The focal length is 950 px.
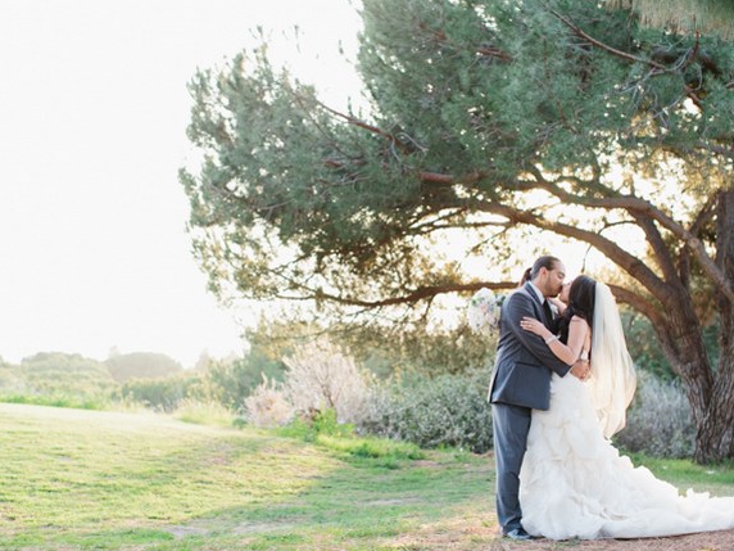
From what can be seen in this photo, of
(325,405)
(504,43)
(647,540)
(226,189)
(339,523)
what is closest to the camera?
(647,540)

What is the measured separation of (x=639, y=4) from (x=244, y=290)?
9.19 m

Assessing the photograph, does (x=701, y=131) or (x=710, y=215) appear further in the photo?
(x=710, y=215)

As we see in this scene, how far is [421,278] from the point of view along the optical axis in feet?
48.1

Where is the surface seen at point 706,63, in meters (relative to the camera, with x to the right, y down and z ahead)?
(3.90, -2.44, 10.87)

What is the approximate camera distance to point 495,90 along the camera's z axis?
11209 millimetres

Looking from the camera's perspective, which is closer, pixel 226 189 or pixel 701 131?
pixel 701 131

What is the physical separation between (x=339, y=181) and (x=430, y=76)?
180 centimetres

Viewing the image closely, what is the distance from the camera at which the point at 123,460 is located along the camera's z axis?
11.9 m

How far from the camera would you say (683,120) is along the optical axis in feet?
32.9

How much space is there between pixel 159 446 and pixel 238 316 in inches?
98.8

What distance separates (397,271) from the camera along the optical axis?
1441 cm

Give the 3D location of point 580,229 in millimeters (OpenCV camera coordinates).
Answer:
(3142, -679, 13928)

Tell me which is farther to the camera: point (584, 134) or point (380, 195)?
point (380, 195)

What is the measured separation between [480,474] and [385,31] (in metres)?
6.26

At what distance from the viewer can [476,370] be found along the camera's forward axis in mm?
18290

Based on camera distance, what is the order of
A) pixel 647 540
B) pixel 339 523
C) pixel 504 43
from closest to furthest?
1. pixel 647 540
2. pixel 339 523
3. pixel 504 43

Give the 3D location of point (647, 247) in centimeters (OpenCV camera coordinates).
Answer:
(484, -49, 1632)

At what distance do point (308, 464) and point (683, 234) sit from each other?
19.9 ft

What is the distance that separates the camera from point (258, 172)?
1314 centimetres

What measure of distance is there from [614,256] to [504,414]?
7615 mm

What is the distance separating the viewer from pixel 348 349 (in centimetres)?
1502

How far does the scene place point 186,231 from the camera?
1444 cm
